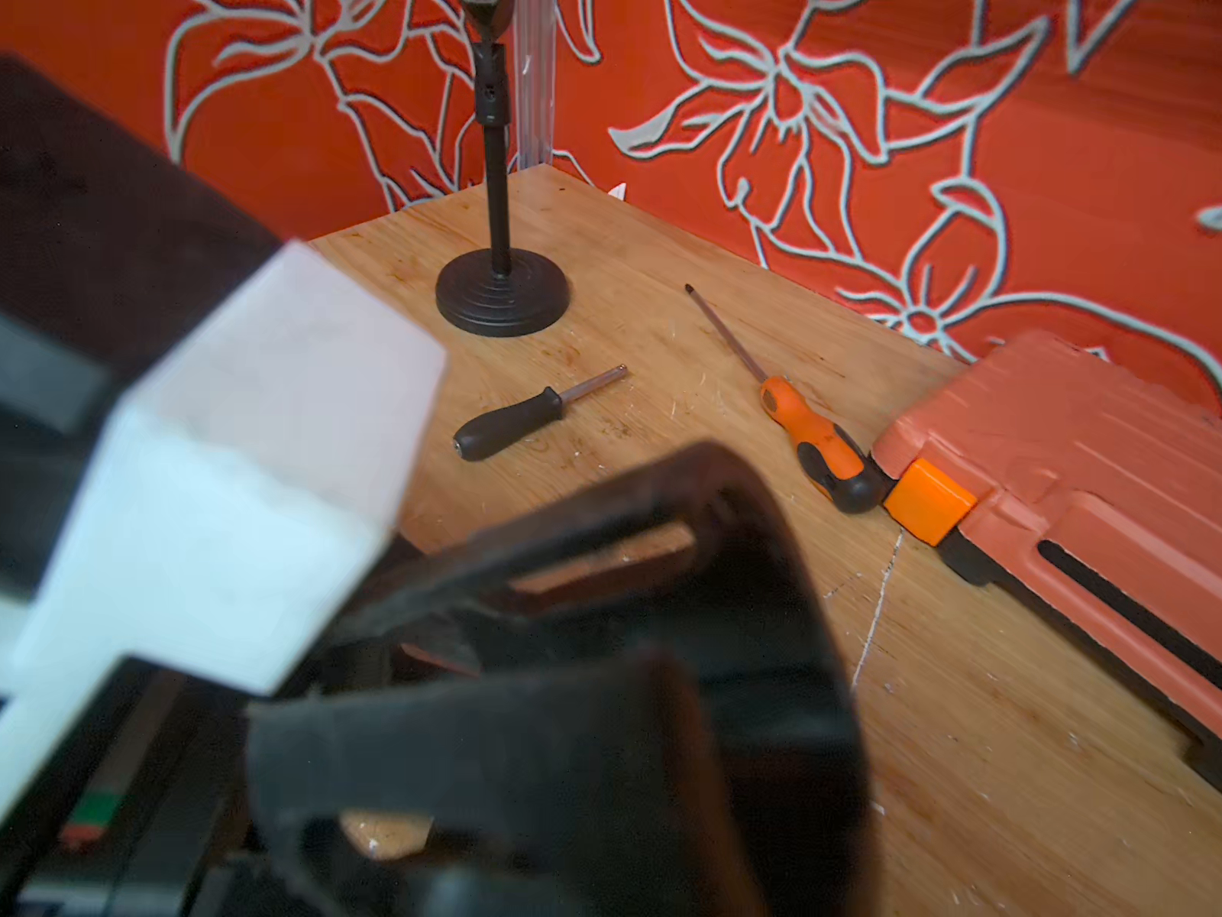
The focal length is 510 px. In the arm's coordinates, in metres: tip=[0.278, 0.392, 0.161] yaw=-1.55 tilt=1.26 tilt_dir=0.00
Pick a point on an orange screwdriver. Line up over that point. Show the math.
Orange screwdriver: at (838, 466)
Going straight down, the gripper lands at: (566, 881)
Error right in the image ≈ 0.157 m
Error up in the image ≈ 0.182 m
Image right, in the arm's axes = (cos(yaw), sin(yaw)) = (cos(-1.55), sin(-1.55)) = (0.021, -1.000)
Image up, in the arm's axes = (-sin(yaw), cos(yaw)) = (1.000, 0.021)
Move = error right · image right + error up · image up = 0.157 · (0.021, -1.000) + 0.182 · (1.000, 0.021) = (0.185, -0.153) m
New position = tip + move = (0.278, 0.392) + (0.185, -0.153) = (0.463, 0.239) m
Distance to move = √(0.185² + (-0.153)²) = 0.240 m
Already lined up (within 0.02 m)? 0.240 ≥ 0.02, so no
